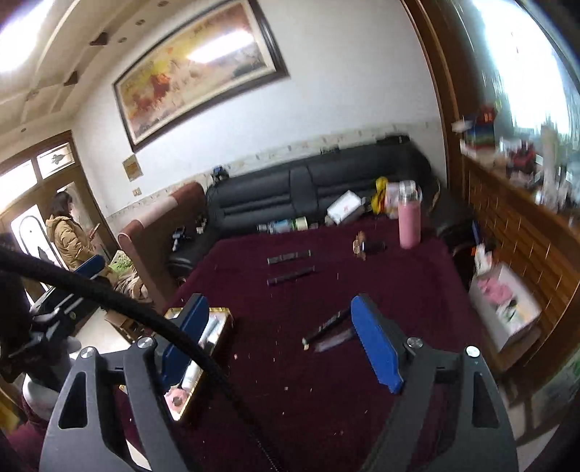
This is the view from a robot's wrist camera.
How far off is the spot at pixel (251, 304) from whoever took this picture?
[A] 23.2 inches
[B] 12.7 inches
[A] 23.2 inches
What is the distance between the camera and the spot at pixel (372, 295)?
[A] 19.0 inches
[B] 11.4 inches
[A] 19.0 inches
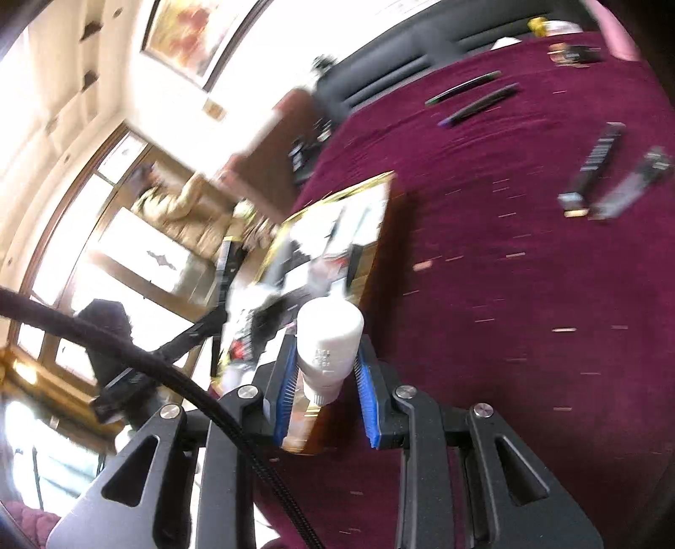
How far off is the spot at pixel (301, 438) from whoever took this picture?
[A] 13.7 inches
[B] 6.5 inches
[B] 6.5 inches
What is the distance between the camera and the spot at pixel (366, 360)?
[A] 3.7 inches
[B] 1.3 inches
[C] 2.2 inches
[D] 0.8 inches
[A] 3.7 inches
